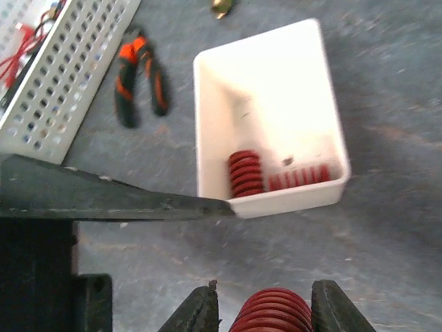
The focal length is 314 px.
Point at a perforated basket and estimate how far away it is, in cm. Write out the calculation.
Pixel: (55, 72)
Opposite edges: (36, 59), (97, 90)
Span in pixels = sqrt((97 - 36)**2 + (90 - 59)**2) = 68 px
Real span ~ 7.7 cm
Depth = focal length * real span / span in pixels = 314 * 7.7 / 68 = 35.6 cm
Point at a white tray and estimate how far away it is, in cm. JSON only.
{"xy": [212, 121], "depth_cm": 27.6}
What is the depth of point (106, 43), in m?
0.397
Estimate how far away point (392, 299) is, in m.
0.239
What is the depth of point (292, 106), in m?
0.316
